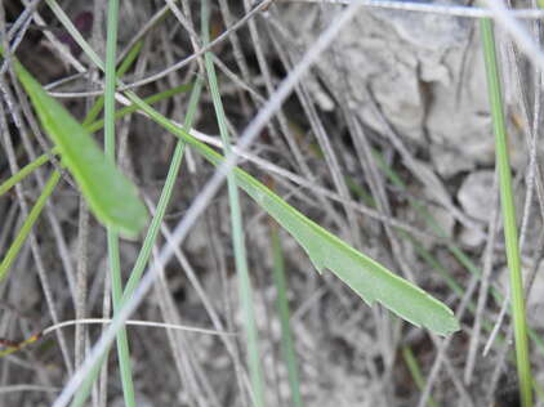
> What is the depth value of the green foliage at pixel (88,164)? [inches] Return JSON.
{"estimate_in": 4.5}
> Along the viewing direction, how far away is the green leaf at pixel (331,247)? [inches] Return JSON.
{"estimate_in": 5.2}
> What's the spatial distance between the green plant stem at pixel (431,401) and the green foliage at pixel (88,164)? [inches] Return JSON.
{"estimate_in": 3.8}
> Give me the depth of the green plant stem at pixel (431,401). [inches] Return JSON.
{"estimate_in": 7.4}
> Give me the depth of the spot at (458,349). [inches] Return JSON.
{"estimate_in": 7.5}
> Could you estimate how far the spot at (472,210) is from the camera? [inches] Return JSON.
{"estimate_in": 7.1}
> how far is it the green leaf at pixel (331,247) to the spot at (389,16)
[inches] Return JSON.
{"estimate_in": 2.0}
